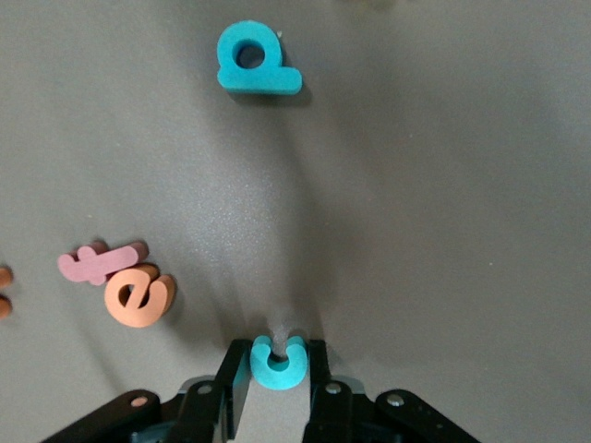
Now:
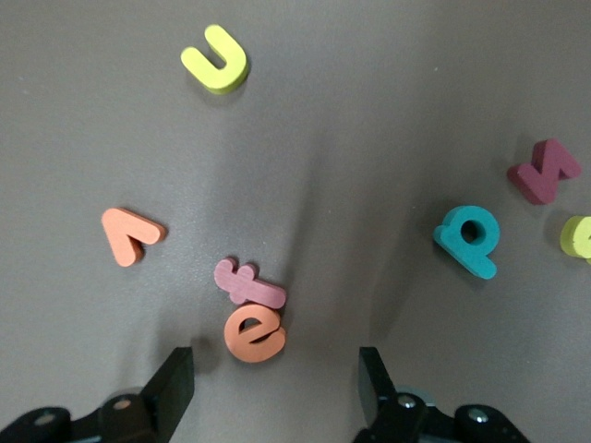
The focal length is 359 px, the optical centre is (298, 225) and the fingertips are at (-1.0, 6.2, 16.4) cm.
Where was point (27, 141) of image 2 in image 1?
out of view
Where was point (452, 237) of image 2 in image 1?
[232, 75]
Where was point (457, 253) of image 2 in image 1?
[249, 86]
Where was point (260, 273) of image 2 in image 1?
[107, 244]
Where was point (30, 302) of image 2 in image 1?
out of view
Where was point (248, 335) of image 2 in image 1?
[132, 303]
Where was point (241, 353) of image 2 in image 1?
[139, 321]
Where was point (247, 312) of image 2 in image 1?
[115, 284]
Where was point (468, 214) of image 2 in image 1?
[229, 39]
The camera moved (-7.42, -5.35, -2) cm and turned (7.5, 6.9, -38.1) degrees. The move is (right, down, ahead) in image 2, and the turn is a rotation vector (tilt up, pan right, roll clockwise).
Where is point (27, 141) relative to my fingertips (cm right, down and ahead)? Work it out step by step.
Match in image 1: out of view, so can't triangulate
Depth by eye ≈ 15.8 cm
Right of the camera ≈ -12.1 cm
Down from the camera ≈ -3.7 cm
From the fingertips = (right, down, depth) - fingertips = (-12.1, -3.7, 15.8) - (-1.0, 6.2, 16.4) = (-11.1, -9.9, -0.6) cm
Between the fingers? no
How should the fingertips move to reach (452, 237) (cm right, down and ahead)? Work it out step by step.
Match in image 1: (232, 75)
Lens distortion: small
With the camera's turn undone = (232, 75) rotated by (-7.5, -6.9, 38.1) degrees = (283, 101)
Parallax in x = 283 - 452 = -169 px
Pixels from centre = 283 - 298 = -15 px
Depth = (focal length · move right - pixels from centre · move ahead) / parallax = (359 · (-7.42) - (-15) · (-2)) / (-169) = (-2663.78 - 30) / (-169) = -2693.78 / (-169) = 15.9 cm
Right of the camera = (x - centre x) · depth / focal length = (452 - 298) · 15.9 / 359 = 6.8 cm
Down from the camera = (y - centre y) · depth / focal length = (237 - 225) · 15.9 / 359 = 0.5 cm
From the fingertips = (right, down, depth) - fingertips = (6.8, 0.5, 15.9) - (-1.0, 6.2, 16.4) = (7.8, -5.7, -0.5) cm
Between the fingers? no
